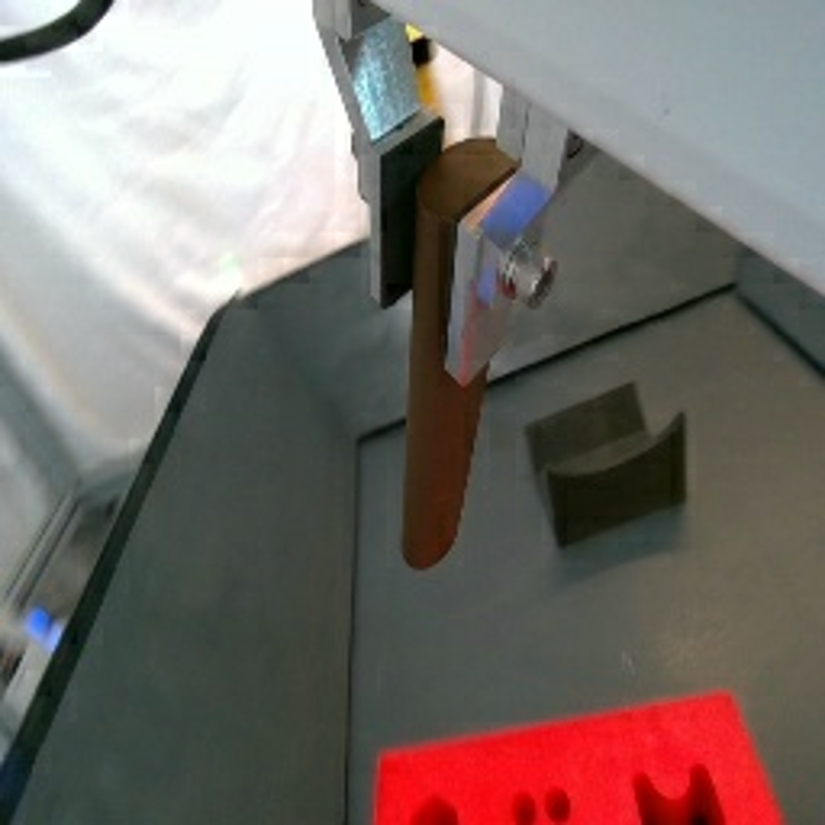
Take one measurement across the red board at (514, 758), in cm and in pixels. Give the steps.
Actual size ≈ 22.6 cm
Edge pixels: (381, 758), (755, 758)
Apparent size = 755 - 381 = 374 px
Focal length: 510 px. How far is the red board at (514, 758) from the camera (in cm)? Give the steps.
Distance from the camera = focal length * actual size / apparent size = 510 * 22.6 / 374 = 30.8 cm
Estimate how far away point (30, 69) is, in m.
0.70
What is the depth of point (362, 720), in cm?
43.1
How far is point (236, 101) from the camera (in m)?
0.73
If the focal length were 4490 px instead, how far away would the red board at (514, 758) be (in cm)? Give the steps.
Distance from the camera = focal length * actual size / apparent size = 4490 * 22.6 / 374 = 271.3 cm
